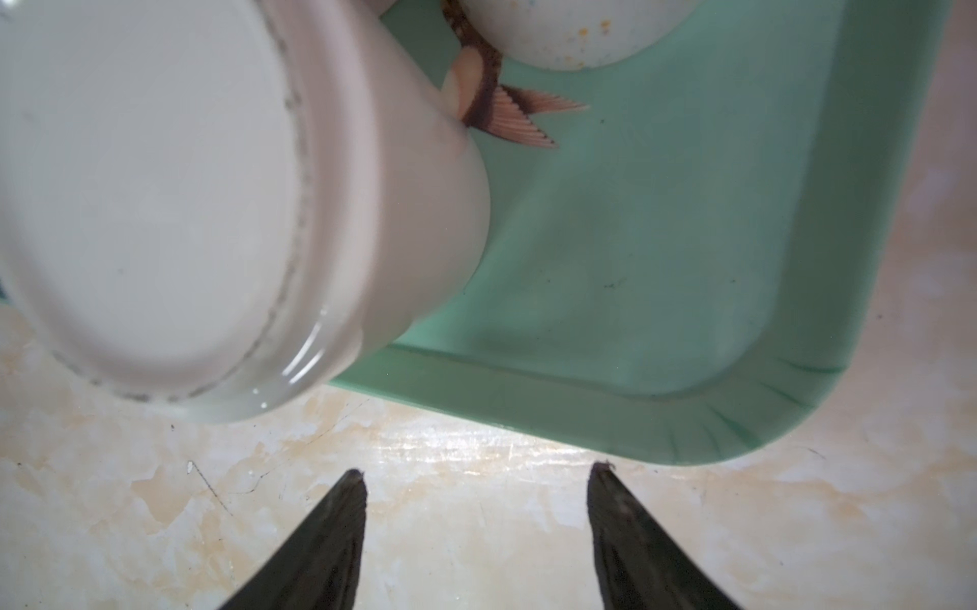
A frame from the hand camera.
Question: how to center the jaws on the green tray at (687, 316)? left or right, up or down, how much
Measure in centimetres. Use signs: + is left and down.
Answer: (-6.9, -3.1)

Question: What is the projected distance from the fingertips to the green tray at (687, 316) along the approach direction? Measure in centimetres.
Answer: 3.6

